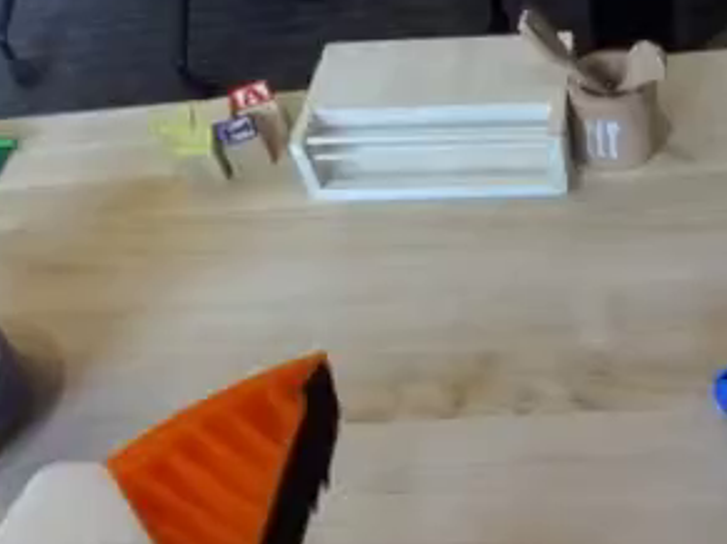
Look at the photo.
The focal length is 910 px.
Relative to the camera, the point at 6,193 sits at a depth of 30.8in.
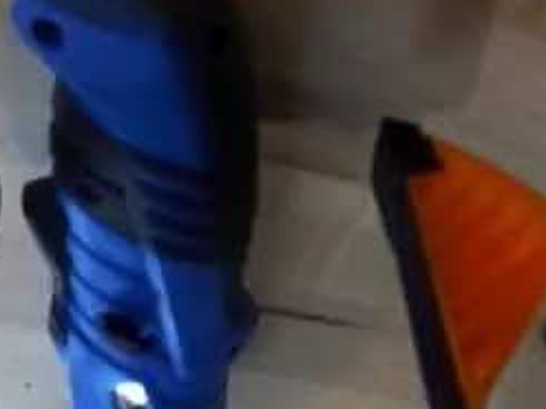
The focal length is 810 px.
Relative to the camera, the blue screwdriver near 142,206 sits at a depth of 8.0in.
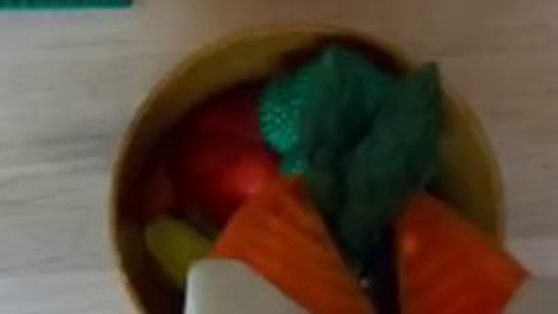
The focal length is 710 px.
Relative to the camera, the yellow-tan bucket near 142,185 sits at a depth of 12.0in.
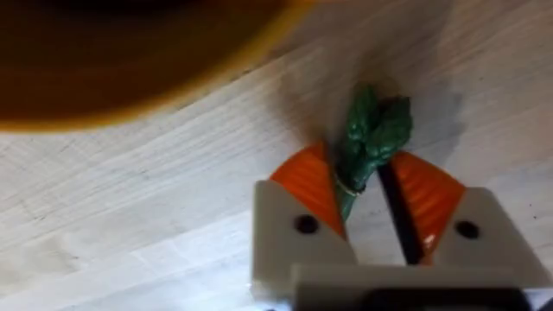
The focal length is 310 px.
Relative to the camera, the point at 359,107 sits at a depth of 6.5in.
